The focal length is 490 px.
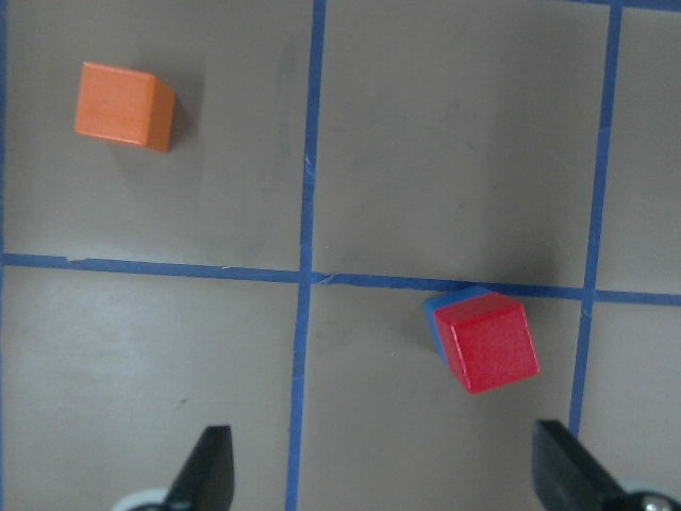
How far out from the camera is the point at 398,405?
0.42 meters

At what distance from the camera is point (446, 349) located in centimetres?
36.3

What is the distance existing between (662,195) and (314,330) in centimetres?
30.9

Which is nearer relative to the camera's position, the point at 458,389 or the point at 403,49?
the point at 403,49

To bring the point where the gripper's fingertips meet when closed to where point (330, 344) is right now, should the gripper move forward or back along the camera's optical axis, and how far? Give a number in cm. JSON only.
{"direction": "forward", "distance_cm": 24.9}

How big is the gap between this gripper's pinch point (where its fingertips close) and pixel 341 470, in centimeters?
28.8

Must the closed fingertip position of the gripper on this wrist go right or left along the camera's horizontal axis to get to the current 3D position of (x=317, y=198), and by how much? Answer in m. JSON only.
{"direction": "left", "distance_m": 0.032}

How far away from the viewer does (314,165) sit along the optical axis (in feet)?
1.30

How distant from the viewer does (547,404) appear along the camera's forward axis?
422 mm

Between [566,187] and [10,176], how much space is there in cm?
44.6

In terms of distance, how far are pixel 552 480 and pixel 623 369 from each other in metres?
0.35

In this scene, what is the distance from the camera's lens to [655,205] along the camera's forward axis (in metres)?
0.41

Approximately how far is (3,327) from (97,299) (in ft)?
0.26

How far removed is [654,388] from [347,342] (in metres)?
0.27

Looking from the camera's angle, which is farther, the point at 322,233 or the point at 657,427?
the point at 657,427

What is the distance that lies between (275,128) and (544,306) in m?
0.27

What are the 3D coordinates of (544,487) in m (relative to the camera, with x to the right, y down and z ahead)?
(0.056, 0.064, 0.137)

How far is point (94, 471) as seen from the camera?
1.350ft

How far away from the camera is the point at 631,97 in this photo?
0.40 metres

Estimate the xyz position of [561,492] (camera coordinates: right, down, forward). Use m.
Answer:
(0.056, 0.060, 0.126)

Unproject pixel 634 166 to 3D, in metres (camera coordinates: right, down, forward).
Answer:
(0.240, -0.073, 0.406)

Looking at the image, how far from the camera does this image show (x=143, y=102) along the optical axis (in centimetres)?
33.7

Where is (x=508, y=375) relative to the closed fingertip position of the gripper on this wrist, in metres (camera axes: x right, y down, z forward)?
(0.097, 0.021, 0.166)

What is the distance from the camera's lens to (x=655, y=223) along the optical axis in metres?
0.41
